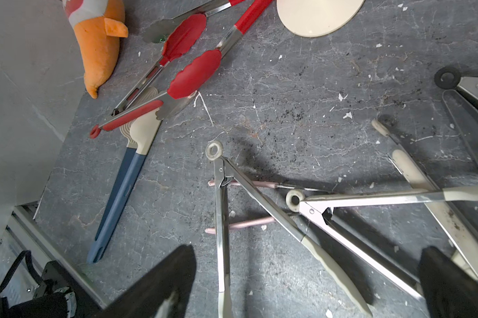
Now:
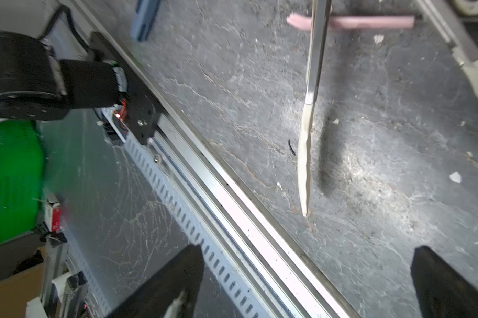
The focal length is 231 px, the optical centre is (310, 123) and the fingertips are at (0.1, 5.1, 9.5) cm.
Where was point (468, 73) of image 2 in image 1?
[305, 245]
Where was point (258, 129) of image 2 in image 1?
[197, 317]
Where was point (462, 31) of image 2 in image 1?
[289, 226]
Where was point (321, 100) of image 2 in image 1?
[238, 278]
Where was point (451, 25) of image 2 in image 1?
[283, 223]
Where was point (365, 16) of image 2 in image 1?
[247, 220]
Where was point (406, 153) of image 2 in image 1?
[297, 305]
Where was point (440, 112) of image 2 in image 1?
[307, 268]
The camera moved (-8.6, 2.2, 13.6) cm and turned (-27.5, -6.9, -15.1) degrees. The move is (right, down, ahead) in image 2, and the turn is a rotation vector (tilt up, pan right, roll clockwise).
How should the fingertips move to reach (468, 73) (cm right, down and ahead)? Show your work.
In image 1: (305, 245)
Lens distortion: small
With the camera's turn undone = (305, 245) rotated by (27.5, 6.9, 15.1) degrees = (318, 124)
Parallax in x = 318 - 468 = -150 px
Pixels from centre = 318 - 310 = 8 px
Depth = (focal length * move right - pixels from centre * move ahead) / parallax = (231 * (-8.6) - 8 * 13.6) / (-150) = (-1986.6 - 108.8) / (-150) = -2095.4 / (-150) = 14.0 cm
Right of the camera: about 9.6 cm
Down from the camera: about -2.8 cm
Offset = (right, down, depth) - fingertips = (9.6, -2.8, 14.0) - (0.1, 5.1, 9.5) = (9.5, -7.9, 4.5) cm
Between the fingers? no
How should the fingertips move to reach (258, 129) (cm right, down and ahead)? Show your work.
In image 1: (197, 317)
Lens distortion: small
With the camera's turn undone = (197, 317) rotated by (27.5, 6.9, 15.1) degrees = (225, 148)
Parallax in x = 225 - 258 = -33 px
Pixels from centre = 225 - 310 = -85 px
Depth = (focal length * move right - pixels from centre * move ahead) / parallax = (231 * (-8.6) - (-85) * 13.6) / (-33) = (-1986.6 - (-1156)) / (-33) = -830.6 / (-33) = 25.2 cm
Right of the camera = (x - centre x) * depth / focal length = (258 - 310) * 25.2 / 231 = -5.7 cm
Down from the camera = (y - centre y) * depth / focal length = (129 - 123) * 25.2 / 231 = 0.7 cm
Offset = (right, down, depth) - fingertips = (-5.7, 0.7, 25.2) - (0.1, 5.1, 9.5) = (-5.8, -4.4, 15.7) cm
Between the fingers? no
